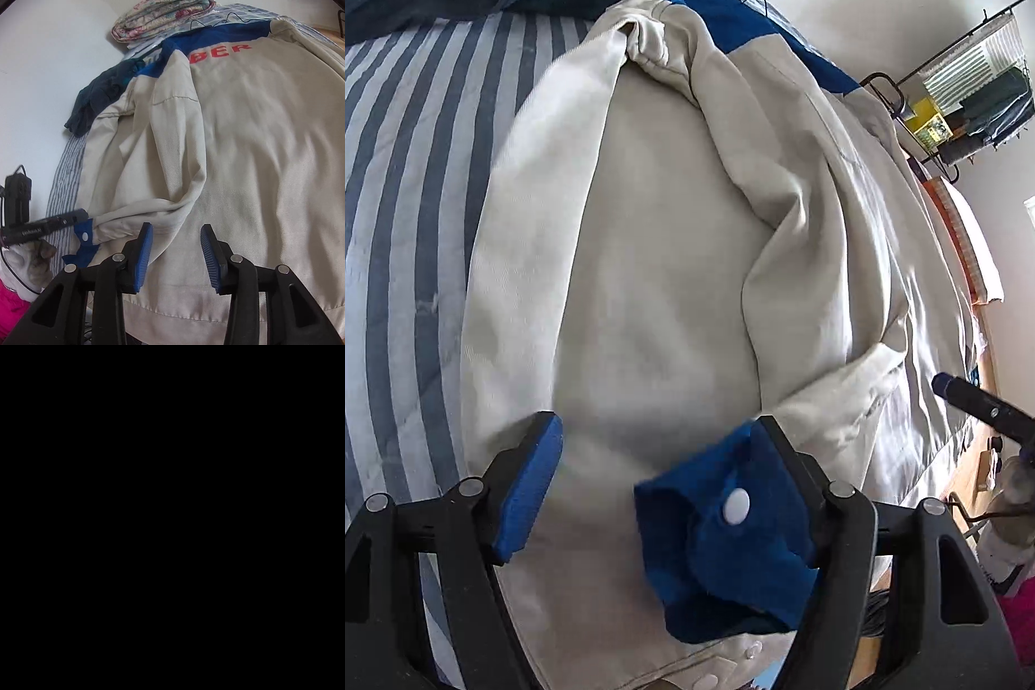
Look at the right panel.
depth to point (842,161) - 7.7 in.
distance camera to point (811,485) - 3.0 in.
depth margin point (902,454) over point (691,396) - 3.8 in.
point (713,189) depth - 7.4 in.
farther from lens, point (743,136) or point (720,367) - Point (743,136).
